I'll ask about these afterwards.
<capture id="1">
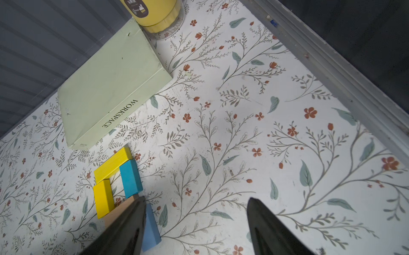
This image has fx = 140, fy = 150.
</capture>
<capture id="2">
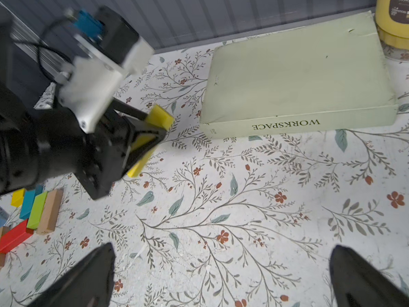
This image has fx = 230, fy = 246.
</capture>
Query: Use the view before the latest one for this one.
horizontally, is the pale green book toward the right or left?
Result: Left.
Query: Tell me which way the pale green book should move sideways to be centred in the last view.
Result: Left.
